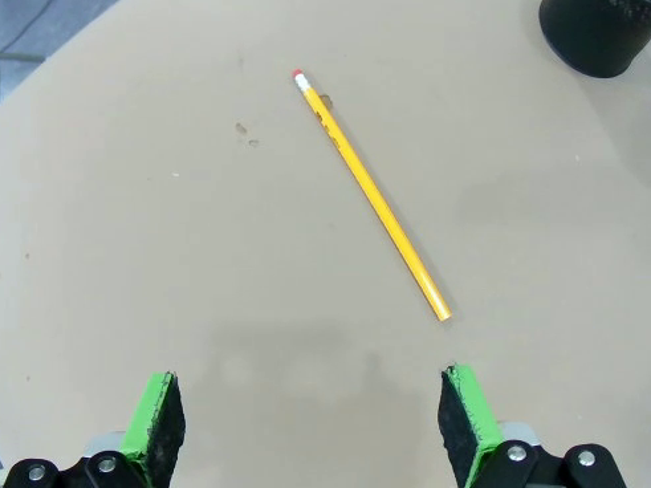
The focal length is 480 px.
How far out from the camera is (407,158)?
297 mm

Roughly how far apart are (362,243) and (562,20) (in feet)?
0.666

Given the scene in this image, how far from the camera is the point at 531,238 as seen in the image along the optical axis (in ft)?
0.930

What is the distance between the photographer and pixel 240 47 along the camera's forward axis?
1.048ft

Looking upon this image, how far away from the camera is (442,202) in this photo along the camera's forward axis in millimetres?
292

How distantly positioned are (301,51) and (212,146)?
0.090 m

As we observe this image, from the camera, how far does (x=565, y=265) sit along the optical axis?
279 mm

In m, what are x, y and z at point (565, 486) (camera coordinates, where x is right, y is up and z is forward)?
(0.054, -0.053, 0.088)

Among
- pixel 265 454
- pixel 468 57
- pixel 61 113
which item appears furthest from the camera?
pixel 61 113

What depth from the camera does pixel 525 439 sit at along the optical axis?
0.099 m

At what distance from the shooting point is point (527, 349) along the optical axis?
0.902 ft

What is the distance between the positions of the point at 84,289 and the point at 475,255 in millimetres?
262

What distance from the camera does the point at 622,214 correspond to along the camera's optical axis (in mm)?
279

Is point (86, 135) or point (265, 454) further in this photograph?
point (86, 135)

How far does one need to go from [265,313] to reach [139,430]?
0.189m

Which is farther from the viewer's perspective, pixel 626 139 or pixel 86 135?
pixel 86 135

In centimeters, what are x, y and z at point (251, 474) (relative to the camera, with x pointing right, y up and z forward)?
(-4.6, -14.6, 28.0)

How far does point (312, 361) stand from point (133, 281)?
13.0cm

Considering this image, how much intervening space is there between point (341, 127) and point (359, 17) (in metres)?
0.086

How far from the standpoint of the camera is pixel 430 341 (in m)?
0.281

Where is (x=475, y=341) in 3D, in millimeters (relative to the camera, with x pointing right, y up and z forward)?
(91, -59, 279)

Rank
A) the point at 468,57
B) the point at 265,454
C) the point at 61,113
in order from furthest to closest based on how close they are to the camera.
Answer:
the point at 61,113, the point at 468,57, the point at 265,454
